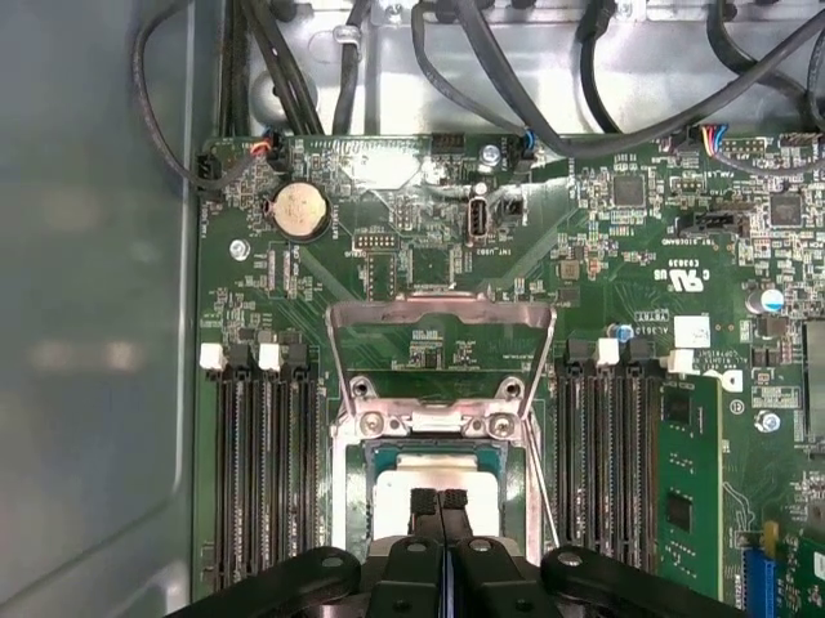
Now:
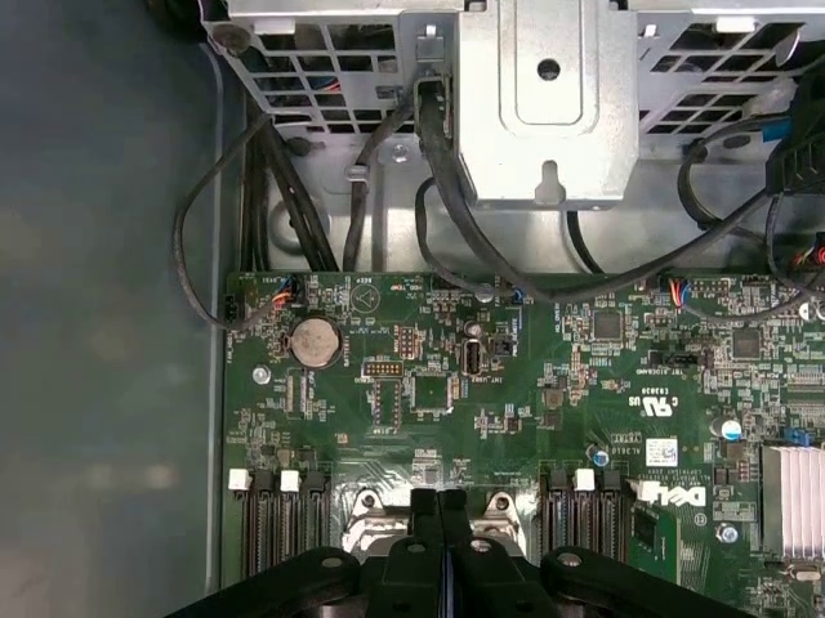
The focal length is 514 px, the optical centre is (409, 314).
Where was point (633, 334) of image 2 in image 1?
[658, 200]
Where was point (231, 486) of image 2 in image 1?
[202, 364]
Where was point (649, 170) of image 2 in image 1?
[671, 31]
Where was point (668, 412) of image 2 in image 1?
[698, 287]
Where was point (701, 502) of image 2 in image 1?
[738, 387]
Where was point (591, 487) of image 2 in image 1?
[614, 360]
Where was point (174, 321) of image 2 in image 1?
[135, 158]
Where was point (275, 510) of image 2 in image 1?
[254, 393]
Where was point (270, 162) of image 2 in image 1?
[250, 25]
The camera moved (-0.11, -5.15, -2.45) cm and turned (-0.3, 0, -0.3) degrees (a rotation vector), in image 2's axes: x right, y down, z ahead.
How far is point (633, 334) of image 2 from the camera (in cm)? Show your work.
Match in image 1: (658, 200)
Lens distortion: small
With the camera's turn undone = (658, 200) rotated by (0.3, 0, 0.3) degrees = (659, 198)
Parallax in y = 198 − 334 = -136 px
Pixels from centre = 198 − 314 = -116 px
Depth = (focal length × move down − pixels from centre × move ahead) / parallax = (514 × (-5.15) − (-116) × (-2.45)) / (-136) = (-2647.1 − 284.2) / (-136) = -2931.3 / (-136) = 21.6 cm
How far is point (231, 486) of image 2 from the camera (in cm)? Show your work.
Match in image 1: (202, 364)
Lens distortion: small
With the camera's turn undone = (202, 364) rotated by (0.3, 0, 0.3) degrees = (202, 360)
Parallax in y = 360 − 486 = -126 px
Pixels from centre = 360 − 314 = 46 px
Depth = (focal length × move down − pixels from centre × move ahead) / parallax = (514 × (-5.15) − 46 × (-2.45)) / (-126) = (-2647.1 − (-112.7)) / (-126) = -2534.4 / (-126) = 20.1 cm
